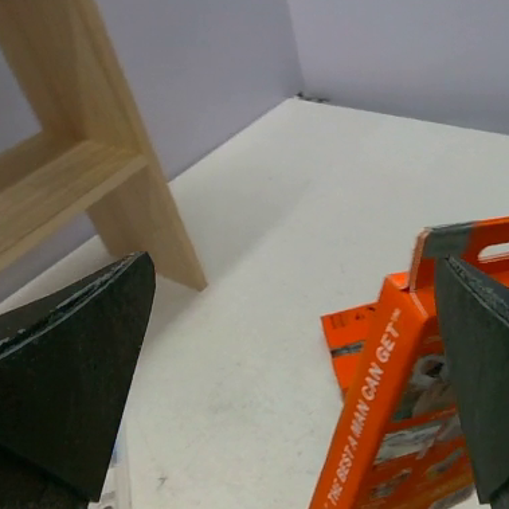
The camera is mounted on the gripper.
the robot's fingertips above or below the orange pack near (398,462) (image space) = above
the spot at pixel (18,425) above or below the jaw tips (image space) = below
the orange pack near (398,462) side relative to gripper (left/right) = right
